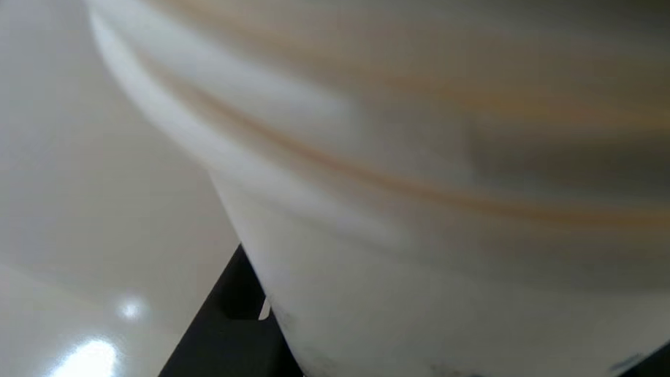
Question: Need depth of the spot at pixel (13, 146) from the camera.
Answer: 187 mm

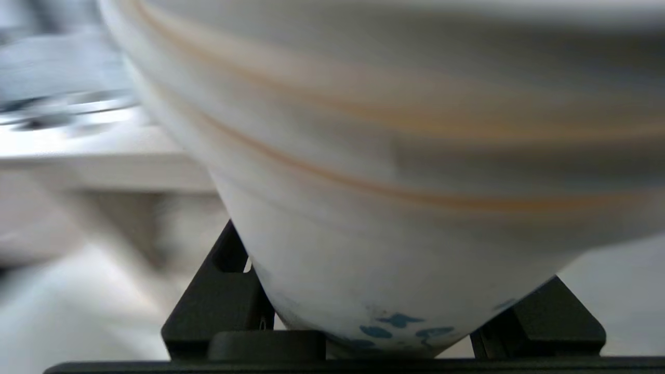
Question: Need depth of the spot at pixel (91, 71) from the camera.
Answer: 1025 mm

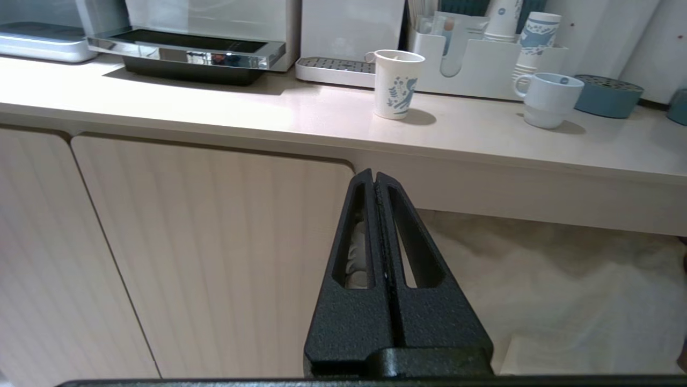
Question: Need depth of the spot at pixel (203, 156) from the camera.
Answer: 489 mm

